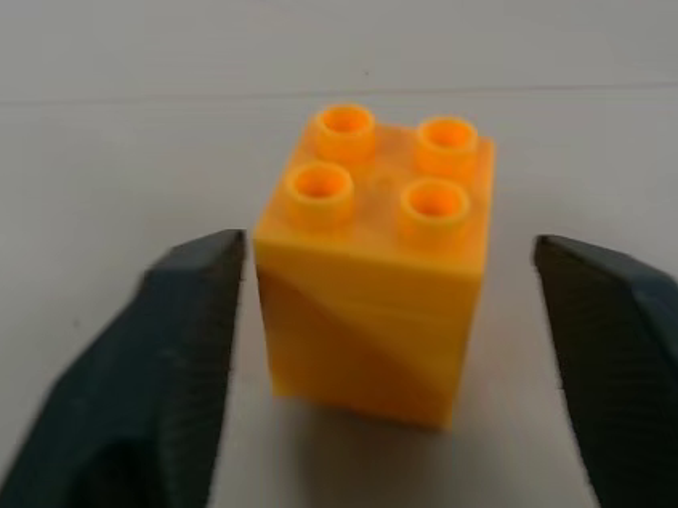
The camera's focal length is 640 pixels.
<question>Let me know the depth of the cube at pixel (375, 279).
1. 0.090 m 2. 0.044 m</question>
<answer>1</answer>
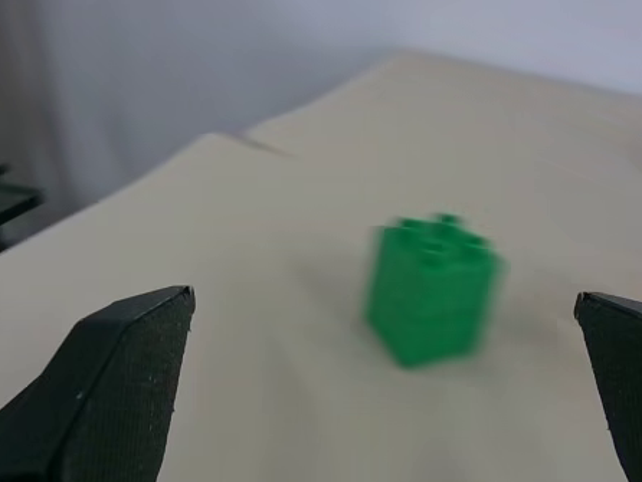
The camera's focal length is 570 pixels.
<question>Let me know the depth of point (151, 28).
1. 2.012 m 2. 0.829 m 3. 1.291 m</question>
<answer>2</answer>
